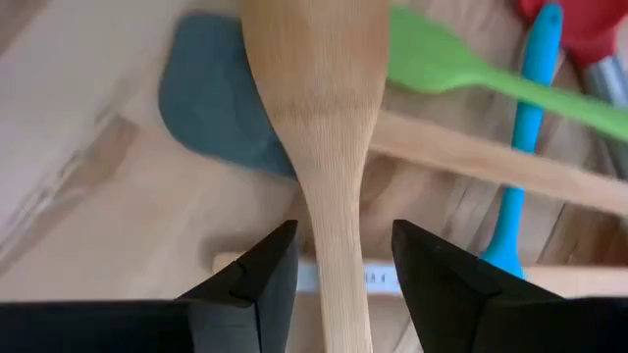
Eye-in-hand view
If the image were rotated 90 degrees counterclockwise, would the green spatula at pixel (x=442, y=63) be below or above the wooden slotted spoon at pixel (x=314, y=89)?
above
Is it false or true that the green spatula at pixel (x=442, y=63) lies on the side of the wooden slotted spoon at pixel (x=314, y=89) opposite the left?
true
